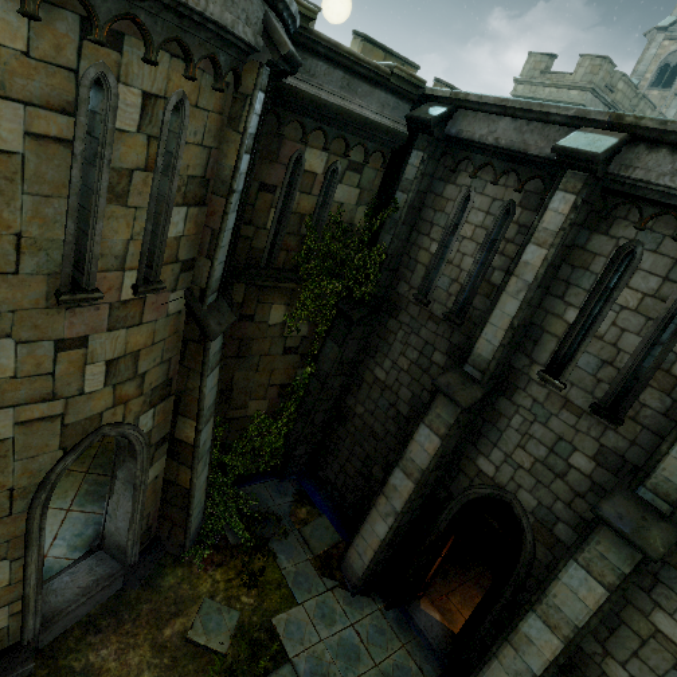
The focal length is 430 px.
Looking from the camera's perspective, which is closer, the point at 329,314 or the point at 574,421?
the point at 574,421

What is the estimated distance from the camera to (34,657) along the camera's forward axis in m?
7.13

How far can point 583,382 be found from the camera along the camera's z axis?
7.44 metres

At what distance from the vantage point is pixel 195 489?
869 centimetres

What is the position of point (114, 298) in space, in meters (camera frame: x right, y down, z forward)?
(-2.99, -0.54, 5.55)

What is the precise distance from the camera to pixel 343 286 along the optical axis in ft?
35.4

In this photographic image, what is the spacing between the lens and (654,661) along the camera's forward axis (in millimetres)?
6690

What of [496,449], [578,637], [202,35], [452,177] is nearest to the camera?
[202,35]

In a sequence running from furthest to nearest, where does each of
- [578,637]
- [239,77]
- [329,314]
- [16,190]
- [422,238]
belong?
[329,314] → [422,238] → [578,637] → [239,77] → [16,190]

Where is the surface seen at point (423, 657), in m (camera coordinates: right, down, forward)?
(1.72, 6.52, 9.23)

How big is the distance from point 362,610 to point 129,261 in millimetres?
8722

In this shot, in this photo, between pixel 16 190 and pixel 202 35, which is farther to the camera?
pixel 202 35

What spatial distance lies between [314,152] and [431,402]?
18.4 ft

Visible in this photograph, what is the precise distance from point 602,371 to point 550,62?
2148 centimetres

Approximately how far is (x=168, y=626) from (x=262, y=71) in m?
9.72

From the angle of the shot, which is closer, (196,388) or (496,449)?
(196,388)

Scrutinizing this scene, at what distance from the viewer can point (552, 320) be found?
7.78 m

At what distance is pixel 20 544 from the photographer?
605 centimetres

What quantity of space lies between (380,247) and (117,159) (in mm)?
6492

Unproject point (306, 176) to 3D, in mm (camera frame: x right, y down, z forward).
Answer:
(-674, -3405, 8838)

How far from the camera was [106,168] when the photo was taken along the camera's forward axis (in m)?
4.58

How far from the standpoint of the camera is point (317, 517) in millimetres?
11041

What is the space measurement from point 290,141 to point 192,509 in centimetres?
764
